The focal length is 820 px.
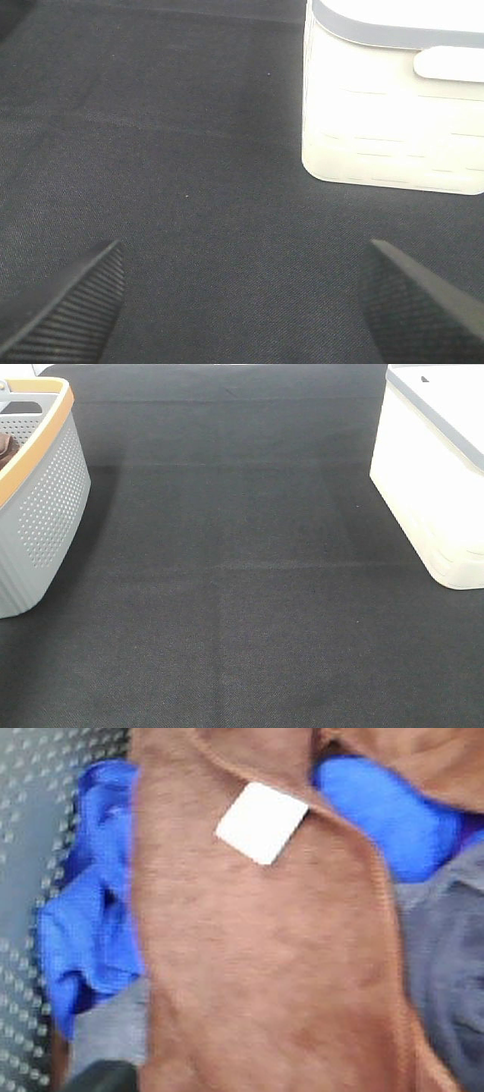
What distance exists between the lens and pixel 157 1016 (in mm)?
332

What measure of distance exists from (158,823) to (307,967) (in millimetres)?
93

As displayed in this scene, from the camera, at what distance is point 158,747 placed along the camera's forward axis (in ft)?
1.29

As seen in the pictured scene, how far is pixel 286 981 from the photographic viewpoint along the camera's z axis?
0.33 m

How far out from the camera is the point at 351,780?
418 millimetres

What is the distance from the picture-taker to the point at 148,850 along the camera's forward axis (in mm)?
360

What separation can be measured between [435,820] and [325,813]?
8.1 centimetres

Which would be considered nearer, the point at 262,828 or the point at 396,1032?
the point at 396,1032

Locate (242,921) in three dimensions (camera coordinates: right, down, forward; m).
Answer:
(0.000, 0.005, 0.344)

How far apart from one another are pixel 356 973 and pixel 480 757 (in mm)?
136

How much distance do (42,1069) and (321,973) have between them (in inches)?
5.58

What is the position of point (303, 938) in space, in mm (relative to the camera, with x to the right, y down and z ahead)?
(26, 12, 344)

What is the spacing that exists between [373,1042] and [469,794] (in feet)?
0.49

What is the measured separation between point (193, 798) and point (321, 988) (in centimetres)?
10.7

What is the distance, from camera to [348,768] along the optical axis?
42.7 cm

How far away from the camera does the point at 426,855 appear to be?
392 millimetres

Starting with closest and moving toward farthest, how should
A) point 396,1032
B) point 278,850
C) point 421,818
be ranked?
point 396,1032, point 278,850, point 421,818

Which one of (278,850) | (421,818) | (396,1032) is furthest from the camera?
(421,818)

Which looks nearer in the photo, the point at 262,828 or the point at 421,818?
the point at 262,828

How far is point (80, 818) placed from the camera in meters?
0.41

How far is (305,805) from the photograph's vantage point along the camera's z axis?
13.80 inches

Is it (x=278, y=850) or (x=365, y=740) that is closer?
(x=278, y=850)

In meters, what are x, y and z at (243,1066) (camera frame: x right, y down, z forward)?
(0.001, 0.058, 0.310)
